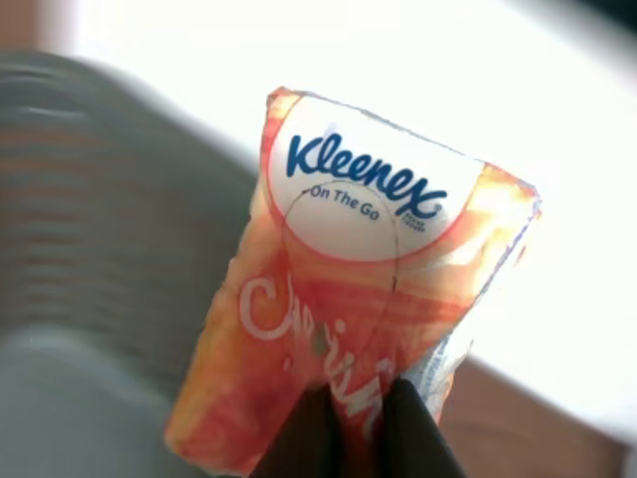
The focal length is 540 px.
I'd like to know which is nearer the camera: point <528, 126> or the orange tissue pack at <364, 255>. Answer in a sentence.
The orange tissue pack at <364, 255> sits closer.
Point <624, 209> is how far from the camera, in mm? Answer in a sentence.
The camera is 472 mm from point <624, 209>.
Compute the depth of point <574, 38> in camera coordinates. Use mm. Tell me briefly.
Approximately 420 mm.
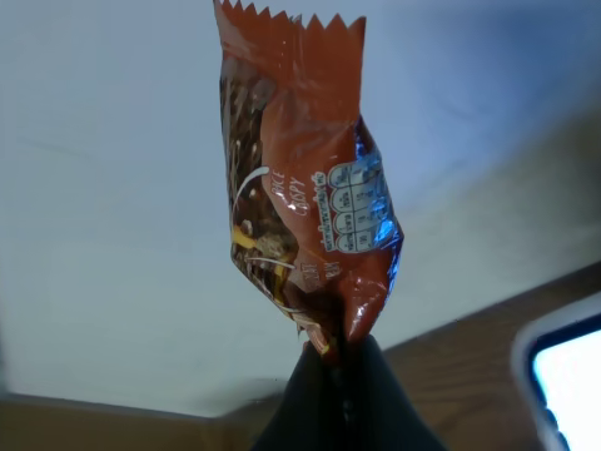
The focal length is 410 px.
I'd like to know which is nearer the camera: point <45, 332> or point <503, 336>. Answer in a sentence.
Point <503, 336> sits closer.
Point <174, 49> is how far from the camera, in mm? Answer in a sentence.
The camera is 165 mm from point <174, 49>.
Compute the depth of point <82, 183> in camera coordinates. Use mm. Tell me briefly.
Approximately 232 mm.
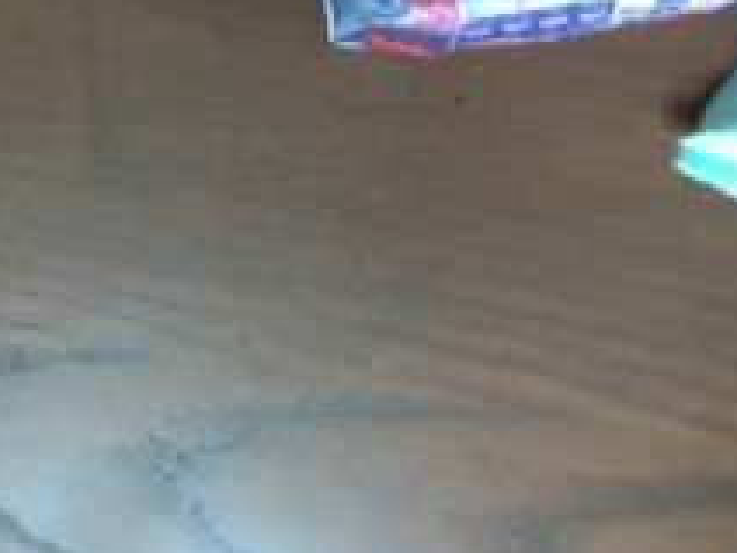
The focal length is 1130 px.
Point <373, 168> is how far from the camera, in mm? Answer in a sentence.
The camera is 338 mm from point <373, 168>.
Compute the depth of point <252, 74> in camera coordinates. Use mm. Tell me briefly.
Approximately 331 mm.
